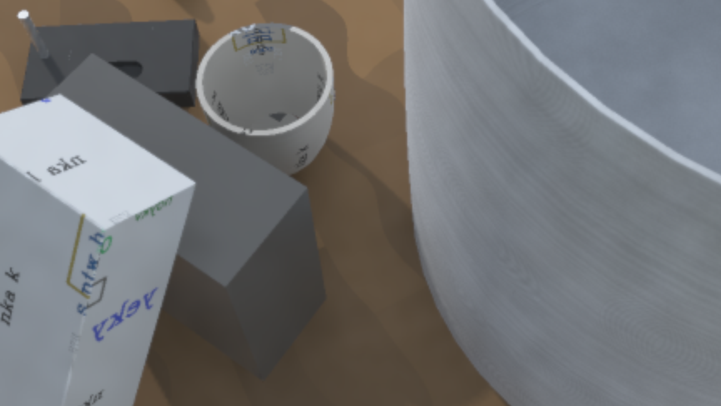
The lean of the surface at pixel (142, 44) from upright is 90°.
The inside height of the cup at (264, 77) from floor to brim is 2 in.
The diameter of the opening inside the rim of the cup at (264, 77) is 2 in.
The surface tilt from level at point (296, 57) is 86°.
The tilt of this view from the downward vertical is 27°.
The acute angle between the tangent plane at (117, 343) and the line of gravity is 0°.
